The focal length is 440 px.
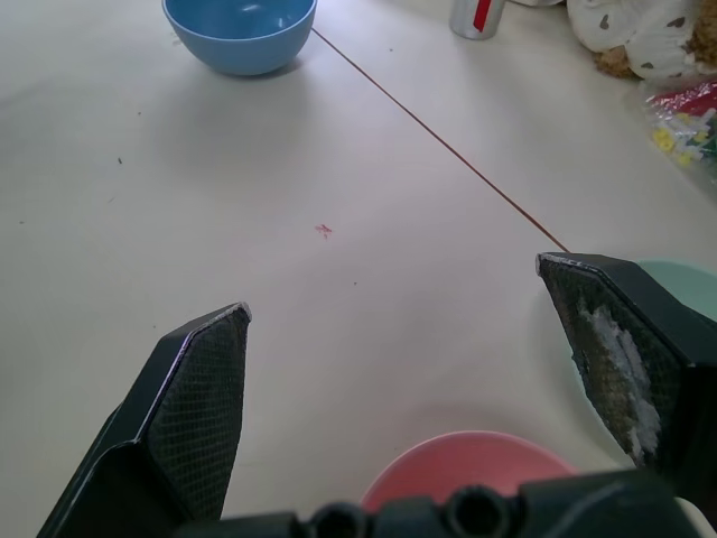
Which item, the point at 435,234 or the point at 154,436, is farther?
the point at 435,234

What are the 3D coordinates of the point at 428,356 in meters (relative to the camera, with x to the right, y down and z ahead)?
(0.046, 0.054, 0.268)

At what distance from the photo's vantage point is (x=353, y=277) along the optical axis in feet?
0.978

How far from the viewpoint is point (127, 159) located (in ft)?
1.126

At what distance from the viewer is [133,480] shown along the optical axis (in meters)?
0.060

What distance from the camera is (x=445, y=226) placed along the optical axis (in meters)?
0.327

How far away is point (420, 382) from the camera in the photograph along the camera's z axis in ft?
0.848

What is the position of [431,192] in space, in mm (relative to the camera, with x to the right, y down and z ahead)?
(61, -59, 344)

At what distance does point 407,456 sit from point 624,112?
0.371 m

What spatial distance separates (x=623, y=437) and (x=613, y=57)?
460mm

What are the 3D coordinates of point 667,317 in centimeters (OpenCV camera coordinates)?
(4.5, 0.7, 6.3)

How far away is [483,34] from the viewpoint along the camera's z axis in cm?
44.7

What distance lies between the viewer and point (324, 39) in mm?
444

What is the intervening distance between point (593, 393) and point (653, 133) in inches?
15.81

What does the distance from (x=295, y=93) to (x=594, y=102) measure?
0.908 ft

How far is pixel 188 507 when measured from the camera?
0.065 metres

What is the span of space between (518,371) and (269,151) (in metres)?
0.248

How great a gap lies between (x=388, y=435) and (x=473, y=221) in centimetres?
17.2

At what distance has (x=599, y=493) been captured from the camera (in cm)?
4.6

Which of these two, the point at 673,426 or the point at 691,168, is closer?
the point at 673,426

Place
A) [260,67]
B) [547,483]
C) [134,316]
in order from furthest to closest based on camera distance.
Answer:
[260,67] > [134,316] > [547,483]

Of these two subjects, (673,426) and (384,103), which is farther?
(384,103)

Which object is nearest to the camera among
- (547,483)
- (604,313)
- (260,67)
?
(547,483)
